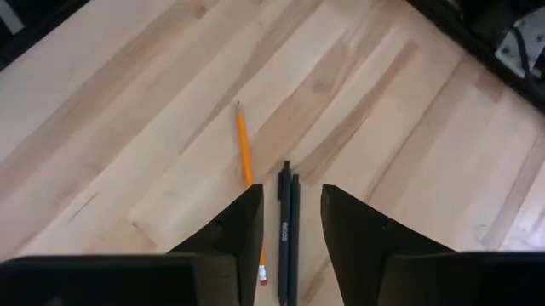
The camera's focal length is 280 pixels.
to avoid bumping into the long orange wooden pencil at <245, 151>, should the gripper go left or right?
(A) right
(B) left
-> A
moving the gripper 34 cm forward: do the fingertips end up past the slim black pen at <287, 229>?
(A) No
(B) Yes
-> B
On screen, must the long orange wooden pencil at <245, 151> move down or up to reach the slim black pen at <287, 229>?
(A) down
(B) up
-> A
